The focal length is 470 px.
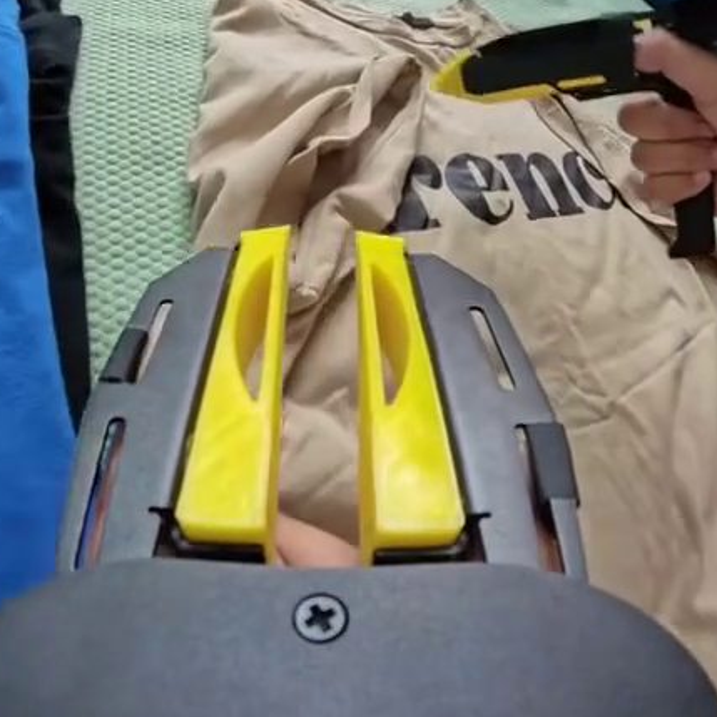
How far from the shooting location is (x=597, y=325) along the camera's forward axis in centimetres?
33.5

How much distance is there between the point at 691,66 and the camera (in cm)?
14.8

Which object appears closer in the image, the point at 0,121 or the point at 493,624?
the point at 493,624

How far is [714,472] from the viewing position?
0.320 meters

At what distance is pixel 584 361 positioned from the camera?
0.317 meters

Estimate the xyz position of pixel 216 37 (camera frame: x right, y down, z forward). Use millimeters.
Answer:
(-112, -247, 298)

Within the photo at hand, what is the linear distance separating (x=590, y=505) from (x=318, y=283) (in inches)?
8.70

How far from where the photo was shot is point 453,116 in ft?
1.192

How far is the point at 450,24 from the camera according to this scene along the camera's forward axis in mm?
407

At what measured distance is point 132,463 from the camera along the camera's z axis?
70mm

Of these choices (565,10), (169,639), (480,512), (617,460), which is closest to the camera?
(169,639)

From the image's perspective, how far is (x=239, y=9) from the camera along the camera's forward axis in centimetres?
30.9

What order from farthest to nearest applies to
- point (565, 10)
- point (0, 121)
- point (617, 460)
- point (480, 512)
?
point (565, 10) → point (617, 460) → point (0, 121) → point (480, 512)

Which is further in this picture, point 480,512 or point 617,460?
point 617,460

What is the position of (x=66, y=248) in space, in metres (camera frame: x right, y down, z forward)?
(-0.135, -0.046, 0.185)

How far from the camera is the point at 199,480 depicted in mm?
71

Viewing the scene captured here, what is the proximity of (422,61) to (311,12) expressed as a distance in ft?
0.376

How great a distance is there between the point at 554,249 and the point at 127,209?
1.005 ft

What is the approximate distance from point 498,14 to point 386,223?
0.431m

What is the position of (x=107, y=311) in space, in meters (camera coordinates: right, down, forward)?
(-0.127, -0.020, 0.217)

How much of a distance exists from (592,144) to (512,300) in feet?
0.769

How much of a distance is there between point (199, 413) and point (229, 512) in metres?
0.019

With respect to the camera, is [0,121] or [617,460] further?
[617,460]
